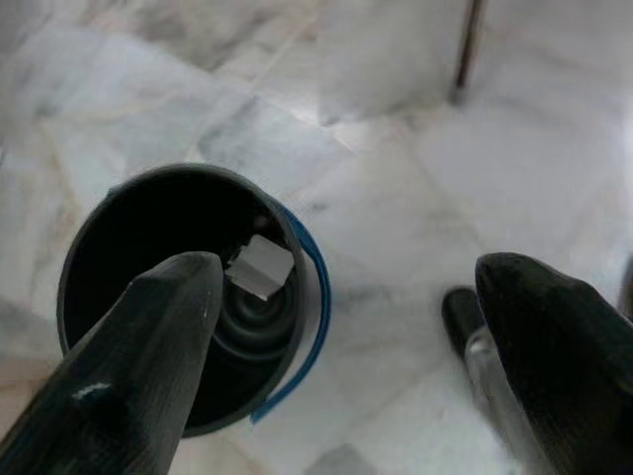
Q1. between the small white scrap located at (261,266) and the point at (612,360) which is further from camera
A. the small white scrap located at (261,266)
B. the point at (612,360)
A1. A

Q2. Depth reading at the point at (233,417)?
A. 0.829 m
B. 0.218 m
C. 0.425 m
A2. C

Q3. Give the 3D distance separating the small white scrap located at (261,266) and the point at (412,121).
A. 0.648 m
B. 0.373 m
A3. B

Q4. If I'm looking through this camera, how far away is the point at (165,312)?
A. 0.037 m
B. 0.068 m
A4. B

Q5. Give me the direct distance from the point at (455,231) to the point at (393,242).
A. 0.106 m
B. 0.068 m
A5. A

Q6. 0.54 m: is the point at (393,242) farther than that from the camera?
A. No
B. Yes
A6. B

